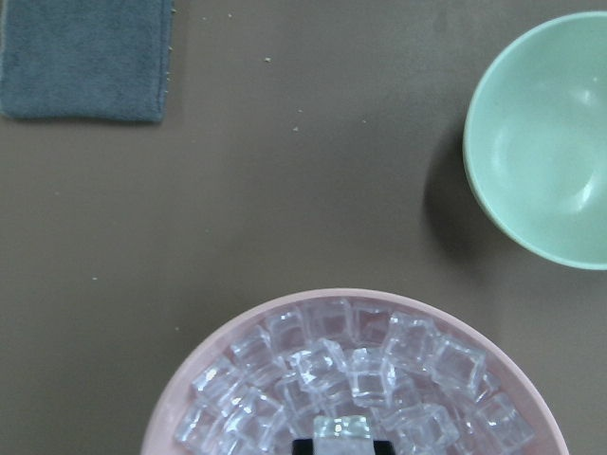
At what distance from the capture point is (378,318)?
222mm

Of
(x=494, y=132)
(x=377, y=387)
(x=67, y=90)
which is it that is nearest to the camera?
(x=377, y=387)

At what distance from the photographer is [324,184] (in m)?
0.30

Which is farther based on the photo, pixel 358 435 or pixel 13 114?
pixel 13 114

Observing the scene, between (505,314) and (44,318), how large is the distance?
0.32 meters

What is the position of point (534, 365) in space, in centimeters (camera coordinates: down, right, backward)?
(9.0, 14.9, -28.4)

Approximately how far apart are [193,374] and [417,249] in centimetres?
16.1

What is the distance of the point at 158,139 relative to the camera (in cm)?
31.1

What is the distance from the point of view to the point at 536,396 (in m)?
0.20

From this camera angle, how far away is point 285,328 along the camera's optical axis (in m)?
0.23

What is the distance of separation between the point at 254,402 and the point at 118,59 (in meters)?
0.24

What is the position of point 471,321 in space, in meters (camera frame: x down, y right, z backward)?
(0.063, 0.110, -0.289)

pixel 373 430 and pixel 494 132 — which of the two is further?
pixel 494 132

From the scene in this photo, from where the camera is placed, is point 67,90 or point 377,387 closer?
point 377,387

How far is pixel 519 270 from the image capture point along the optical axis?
0.29 m

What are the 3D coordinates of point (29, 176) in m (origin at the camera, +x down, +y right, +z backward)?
(-0.036, -0.201, -0.320)

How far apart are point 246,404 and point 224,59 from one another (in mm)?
226

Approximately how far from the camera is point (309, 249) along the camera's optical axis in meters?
0.30

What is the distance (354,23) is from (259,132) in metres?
0.10

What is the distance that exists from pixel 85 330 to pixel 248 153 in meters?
0.17

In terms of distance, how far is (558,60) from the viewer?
25.5 cm

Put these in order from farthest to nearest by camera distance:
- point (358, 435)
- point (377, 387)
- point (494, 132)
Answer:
point (494, 132) > point (377, 387) > point (358, 435)

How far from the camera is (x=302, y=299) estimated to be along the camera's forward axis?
202 millimetres
